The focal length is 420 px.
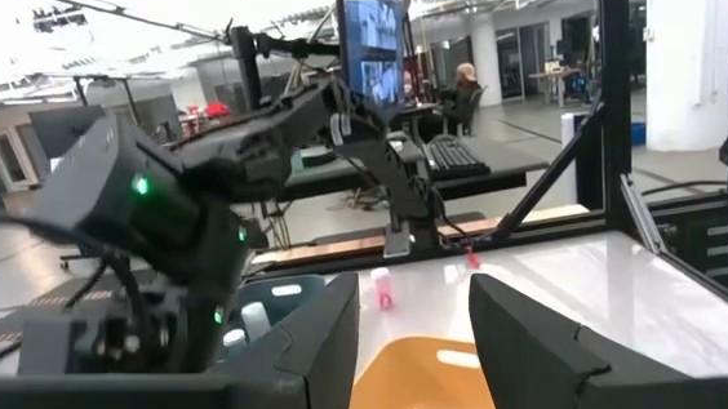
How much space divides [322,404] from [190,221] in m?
0.23

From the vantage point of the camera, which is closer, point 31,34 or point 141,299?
point 141,299

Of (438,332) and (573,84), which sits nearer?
(438,332)

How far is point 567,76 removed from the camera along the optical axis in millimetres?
4092

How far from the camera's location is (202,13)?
12.828ft

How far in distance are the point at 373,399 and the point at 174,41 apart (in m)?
4.35

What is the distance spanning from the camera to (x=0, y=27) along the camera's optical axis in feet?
12.55

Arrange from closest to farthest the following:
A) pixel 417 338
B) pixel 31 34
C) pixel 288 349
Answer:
pixel 288 349 < pixel 417 338 < pixel 31 34

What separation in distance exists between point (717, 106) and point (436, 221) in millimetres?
3650

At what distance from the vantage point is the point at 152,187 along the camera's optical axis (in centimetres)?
24.3

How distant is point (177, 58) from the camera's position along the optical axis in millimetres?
4047

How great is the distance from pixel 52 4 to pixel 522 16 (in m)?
4.27

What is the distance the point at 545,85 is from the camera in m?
4.19

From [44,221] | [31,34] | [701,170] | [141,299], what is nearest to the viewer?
[44,221]

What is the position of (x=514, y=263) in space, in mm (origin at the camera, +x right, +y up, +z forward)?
(218, -86, 594)

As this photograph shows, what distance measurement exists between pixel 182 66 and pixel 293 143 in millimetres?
4256

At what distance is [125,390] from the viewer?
35 millimetres

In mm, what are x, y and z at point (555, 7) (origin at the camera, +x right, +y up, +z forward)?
(1842, 1892, 3973)

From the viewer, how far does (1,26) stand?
3.83 metres

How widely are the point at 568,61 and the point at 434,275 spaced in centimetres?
425.9

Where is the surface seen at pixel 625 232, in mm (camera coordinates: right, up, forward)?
(401, -44, 622)

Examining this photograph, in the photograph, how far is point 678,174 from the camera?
267.4 centimetres

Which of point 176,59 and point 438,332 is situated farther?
point 176,59
